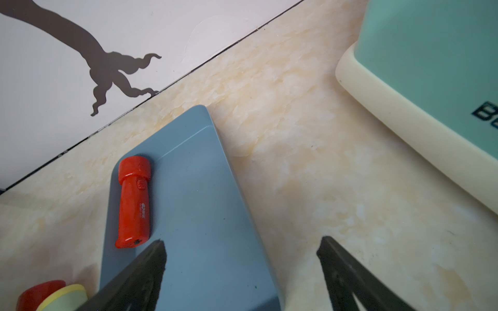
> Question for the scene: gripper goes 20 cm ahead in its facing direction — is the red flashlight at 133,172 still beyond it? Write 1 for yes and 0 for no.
0
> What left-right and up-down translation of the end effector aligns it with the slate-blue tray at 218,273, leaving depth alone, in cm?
2.8 cm to the left, 10.7 cm down
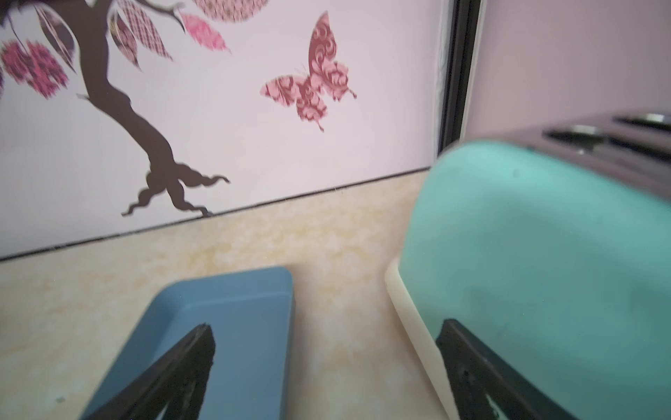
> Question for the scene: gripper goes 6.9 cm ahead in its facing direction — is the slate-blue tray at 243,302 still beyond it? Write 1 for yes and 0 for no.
1
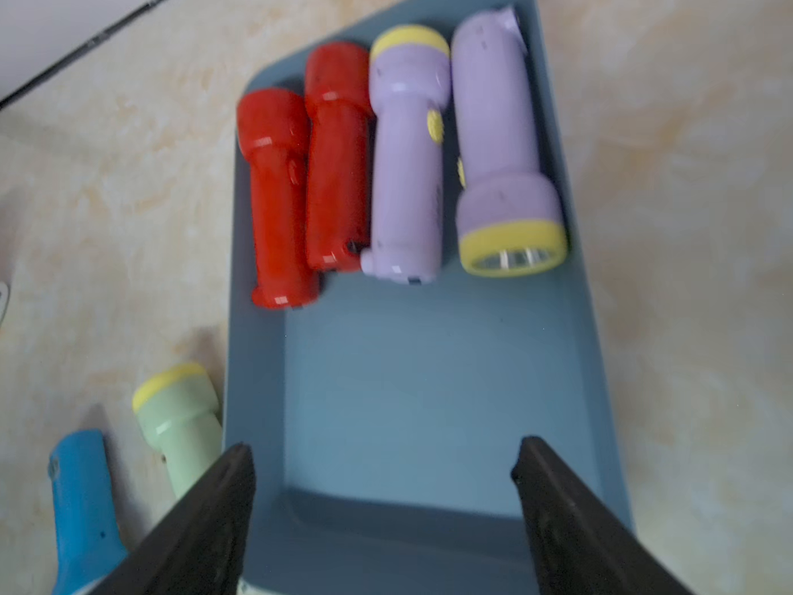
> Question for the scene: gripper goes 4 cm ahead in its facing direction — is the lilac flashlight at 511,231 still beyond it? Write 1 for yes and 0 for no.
1
